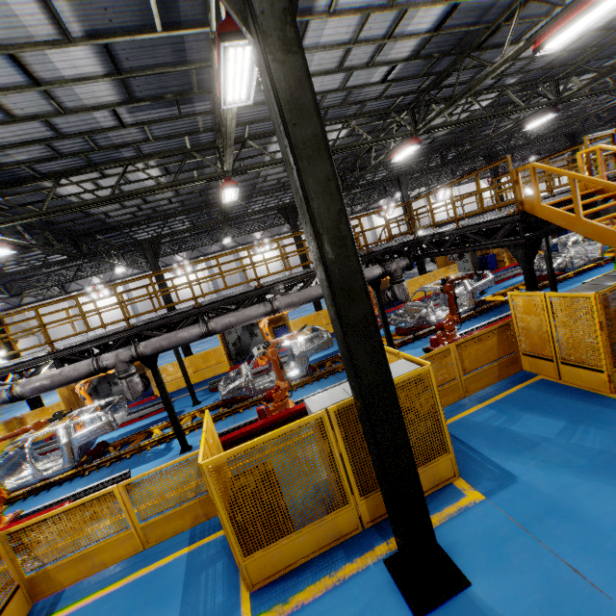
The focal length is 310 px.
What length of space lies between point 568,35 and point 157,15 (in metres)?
8.71

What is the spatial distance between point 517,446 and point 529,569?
96.0 inches

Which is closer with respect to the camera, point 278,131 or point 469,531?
point 278,131

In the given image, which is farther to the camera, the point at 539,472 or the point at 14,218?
the point at 14,218

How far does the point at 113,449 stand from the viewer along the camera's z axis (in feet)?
36.2

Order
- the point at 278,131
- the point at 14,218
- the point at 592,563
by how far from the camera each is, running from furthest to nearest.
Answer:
1. the point at 14,218
2. the point at 592,563
3. the point at 278,131

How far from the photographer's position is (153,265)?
1669cm

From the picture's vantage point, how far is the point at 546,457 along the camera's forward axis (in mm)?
5504

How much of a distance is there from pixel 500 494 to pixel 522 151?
1608 inches

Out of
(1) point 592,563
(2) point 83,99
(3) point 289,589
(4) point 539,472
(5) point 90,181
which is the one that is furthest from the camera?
(5) point 90,181

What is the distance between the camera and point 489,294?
16703mm

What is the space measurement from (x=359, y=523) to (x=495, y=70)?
38.2ft

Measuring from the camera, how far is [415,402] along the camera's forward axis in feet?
17.4

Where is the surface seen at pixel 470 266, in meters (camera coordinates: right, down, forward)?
(11.87, -3.06, 22.55)

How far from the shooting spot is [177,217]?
58.6 feet

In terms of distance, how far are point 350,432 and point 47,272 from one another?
26.0 metres

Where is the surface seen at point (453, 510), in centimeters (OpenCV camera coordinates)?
(239, 331, 504)

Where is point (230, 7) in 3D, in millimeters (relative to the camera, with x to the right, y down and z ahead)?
(-781, -3033, 3105)

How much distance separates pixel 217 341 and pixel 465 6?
84.9 feet

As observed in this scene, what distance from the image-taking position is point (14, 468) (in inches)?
415

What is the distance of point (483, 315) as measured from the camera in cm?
1371

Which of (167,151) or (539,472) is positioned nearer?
(539,472)

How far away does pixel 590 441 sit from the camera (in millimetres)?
5562
